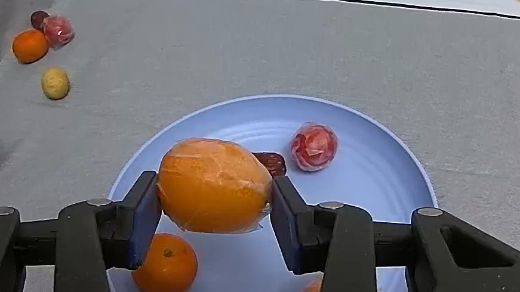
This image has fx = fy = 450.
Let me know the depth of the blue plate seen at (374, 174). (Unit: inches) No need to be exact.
11 inches
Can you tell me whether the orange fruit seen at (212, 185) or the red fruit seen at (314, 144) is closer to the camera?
the orange fruit
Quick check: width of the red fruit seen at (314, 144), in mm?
31 millimetres
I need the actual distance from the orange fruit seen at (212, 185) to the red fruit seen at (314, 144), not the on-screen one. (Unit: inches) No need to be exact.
6 inches
